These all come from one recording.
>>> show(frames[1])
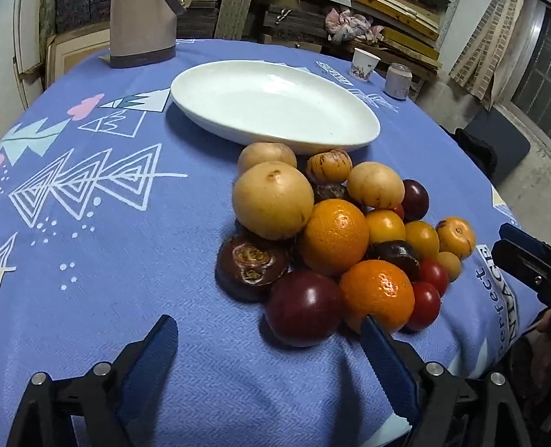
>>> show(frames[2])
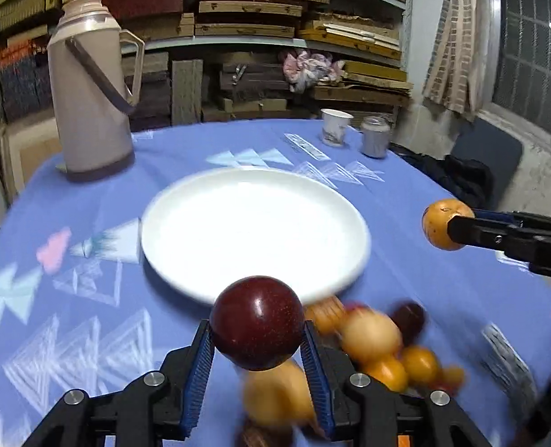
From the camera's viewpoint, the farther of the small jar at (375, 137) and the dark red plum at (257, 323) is the small jar.
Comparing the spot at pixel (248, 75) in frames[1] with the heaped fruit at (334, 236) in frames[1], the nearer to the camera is the heaped fruit at (334, 236) in frames[1].
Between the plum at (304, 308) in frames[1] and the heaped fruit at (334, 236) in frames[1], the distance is 46 millimeters.
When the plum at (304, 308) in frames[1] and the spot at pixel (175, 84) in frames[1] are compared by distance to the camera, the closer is the plum at (304, 308) in frames[1].
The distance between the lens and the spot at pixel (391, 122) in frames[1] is 401 millimeters.
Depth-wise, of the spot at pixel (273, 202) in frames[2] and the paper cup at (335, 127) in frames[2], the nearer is the spot at pixel (273, 202) in frames[2].
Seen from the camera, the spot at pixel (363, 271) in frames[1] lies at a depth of 127 millimeters.
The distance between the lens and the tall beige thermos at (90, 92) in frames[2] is 361 millimeters.
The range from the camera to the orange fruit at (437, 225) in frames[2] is 175 millimeters.
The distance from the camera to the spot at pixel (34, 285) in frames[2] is 228 millimeters.
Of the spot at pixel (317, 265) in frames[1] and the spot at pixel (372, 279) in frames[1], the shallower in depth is the spot at pixel (372, 279) in frames[1].
